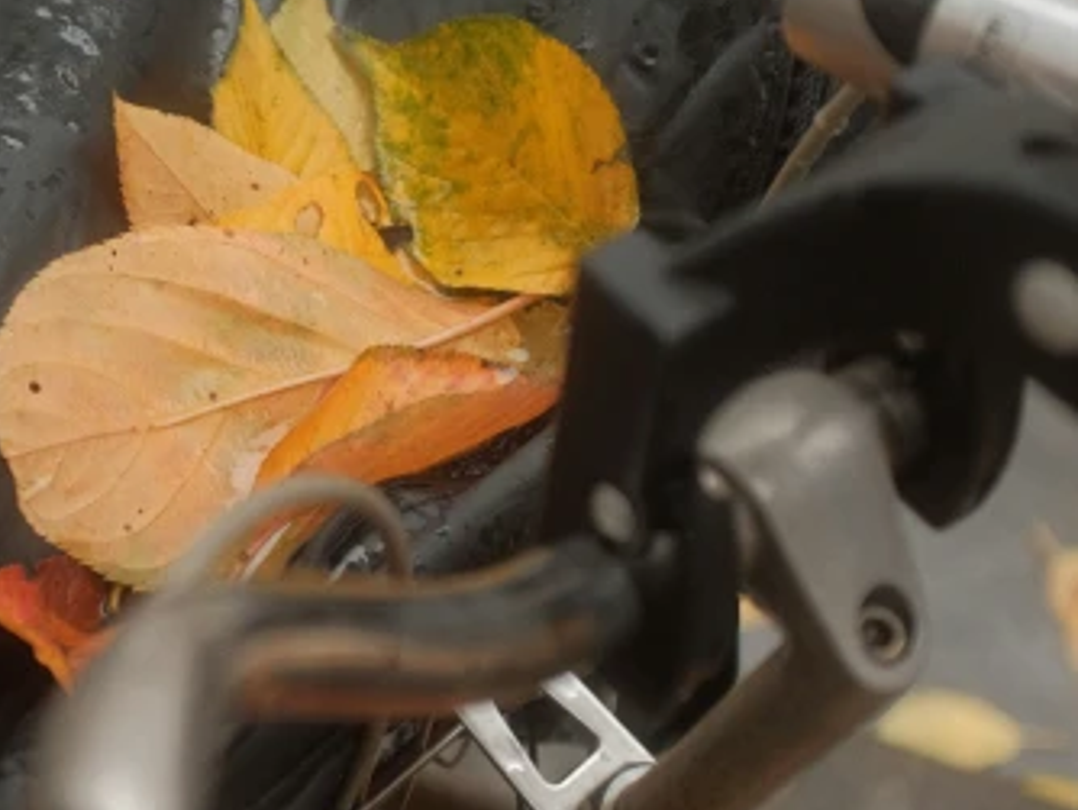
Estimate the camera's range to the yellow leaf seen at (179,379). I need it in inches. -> 29.3 in
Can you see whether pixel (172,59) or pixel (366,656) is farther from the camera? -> pixel (172,59)
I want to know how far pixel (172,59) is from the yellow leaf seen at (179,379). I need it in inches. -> 4.1 in
